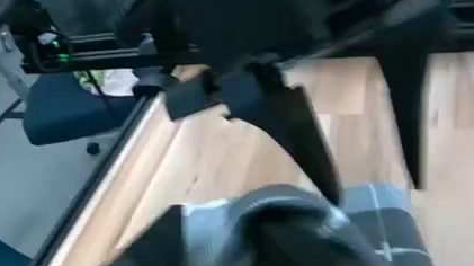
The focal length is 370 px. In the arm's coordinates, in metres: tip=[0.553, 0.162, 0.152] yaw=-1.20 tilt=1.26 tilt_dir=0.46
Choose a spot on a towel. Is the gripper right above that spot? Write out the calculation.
Towel: pixel (282, 209)
Spot straight below the gripper: below the image
Error right in the image ≈ 0.018 m
Error up in the image ≈ -0.003 m
Image right, in the arm's axes = (cos(yaw), sin(yaw)) = (cos(-1.20), sin(-1.20)) = (0.362, -0.932)
Image up, in the arm's axes = (-sin(yaw), cos(yaw)) = (0.932, 0.362)
Move = error right × image right + error up × image up = 0.018 × (0.362, -0.932) + (-0.003) × (0.932, 0.362) = (0.004, -0.018) m
New position = tip + move = (0.553, 0.162) + (0.004, -0.018) = (0.557, 0.144) m
Distance to move = √(0.004² + (-0.018)²) = 0.018 m
Lined up (within 0.02 m)? 0.018 < 0.02, so yes
